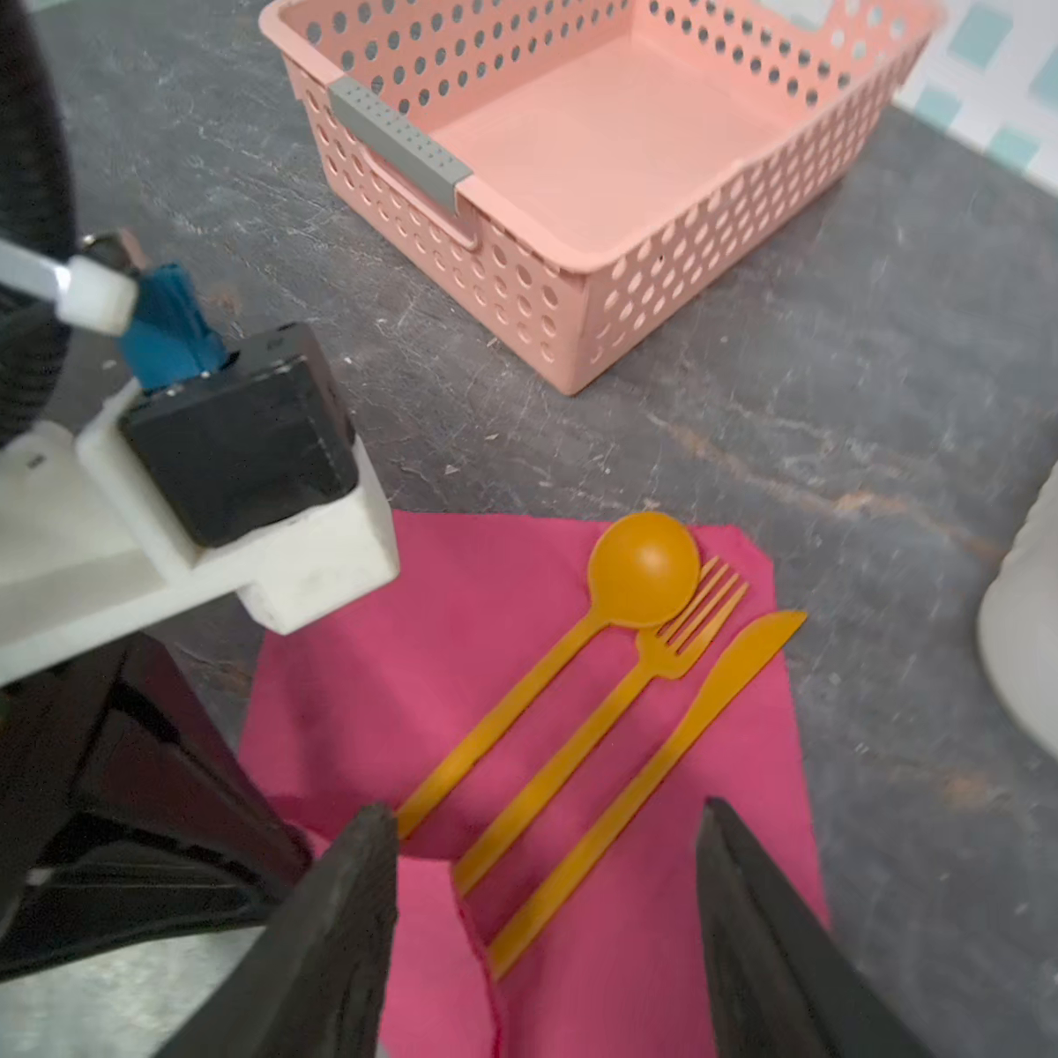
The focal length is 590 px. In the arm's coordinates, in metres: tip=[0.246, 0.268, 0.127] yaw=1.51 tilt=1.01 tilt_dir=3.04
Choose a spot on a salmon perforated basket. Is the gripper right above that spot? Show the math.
Salmon perforated basket: pixel (576, 152)
Where the gripper would land: (518, 865)
Error right in the image ~ 0.031 m
Error up in the image ~ 0.361 m
Image right, in the arm's axes = (cos(yaw), sin(yaw)) = (cos(1.51), sin(1.51)) = (0.061, 0.998)
Image up, in the arm's axes = (-sin(yaw), cos(yaw)) = (-0.998, 0.061)
Move = error right * image right + error up * image up = 0.031 * (0.061, 0.998) + 0.361 * (-0.998, 0.061) = (-0.358, 0.053) m
Target = tip + move = (0.246, 0.268) + (-0.358, 0.053) = (-0.112, 0.321) m
Distance to move = sqrt((-0.358)**2 + 0.053**2) = 0.362 m
Lined up (within 0.02 m)? 0.362 >= 0.02, so no
